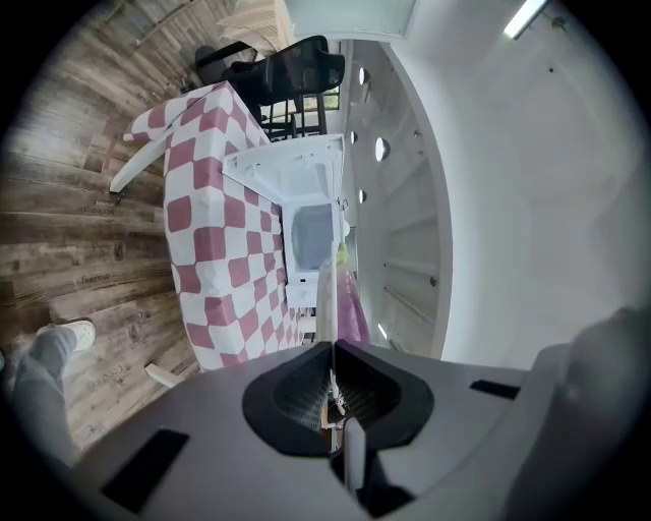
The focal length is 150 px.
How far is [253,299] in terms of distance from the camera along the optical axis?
39.9 cm

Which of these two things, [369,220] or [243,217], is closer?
[243,217]

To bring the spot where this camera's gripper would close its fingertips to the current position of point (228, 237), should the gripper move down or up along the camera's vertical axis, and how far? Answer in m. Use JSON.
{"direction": "up", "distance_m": 0.108}

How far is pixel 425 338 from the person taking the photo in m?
2.879

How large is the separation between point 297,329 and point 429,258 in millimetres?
3253

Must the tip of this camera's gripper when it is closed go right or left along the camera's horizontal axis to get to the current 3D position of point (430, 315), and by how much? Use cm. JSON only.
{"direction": "right", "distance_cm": 218.2}

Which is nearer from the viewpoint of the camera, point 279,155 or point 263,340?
point 279,155

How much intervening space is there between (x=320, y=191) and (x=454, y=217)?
1558 millimetres

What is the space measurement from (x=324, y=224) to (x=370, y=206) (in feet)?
17.317

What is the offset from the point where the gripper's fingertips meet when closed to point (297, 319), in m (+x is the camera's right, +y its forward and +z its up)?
(-0.174, 0.701, -0.265)

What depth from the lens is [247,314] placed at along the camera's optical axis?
360 mm

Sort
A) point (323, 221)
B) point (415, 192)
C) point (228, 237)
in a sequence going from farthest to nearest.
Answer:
point (415, 192) → point (323, 221) → point (228, 237)

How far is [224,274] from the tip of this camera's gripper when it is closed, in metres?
0.292

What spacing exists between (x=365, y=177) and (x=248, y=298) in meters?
5.983

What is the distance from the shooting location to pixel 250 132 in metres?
0.370

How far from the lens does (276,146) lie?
0.231 m

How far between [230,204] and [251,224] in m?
0.102

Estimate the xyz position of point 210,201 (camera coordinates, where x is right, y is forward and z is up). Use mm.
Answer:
(-233, 250, 118)

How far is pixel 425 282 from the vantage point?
3062 mm

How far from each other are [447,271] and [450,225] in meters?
0.483

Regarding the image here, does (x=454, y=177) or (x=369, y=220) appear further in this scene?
(x=369, y=220)

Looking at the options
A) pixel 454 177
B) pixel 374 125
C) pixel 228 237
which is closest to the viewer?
pixel 228 237

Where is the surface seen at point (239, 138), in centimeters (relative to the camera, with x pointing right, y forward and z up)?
(-24.0, 31.9, 33.6)

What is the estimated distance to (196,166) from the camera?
233 mm

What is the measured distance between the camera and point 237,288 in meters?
0.332

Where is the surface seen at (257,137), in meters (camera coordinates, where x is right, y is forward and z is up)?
(-0.241, 0.420, 0.429)

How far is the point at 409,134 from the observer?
9.116ft
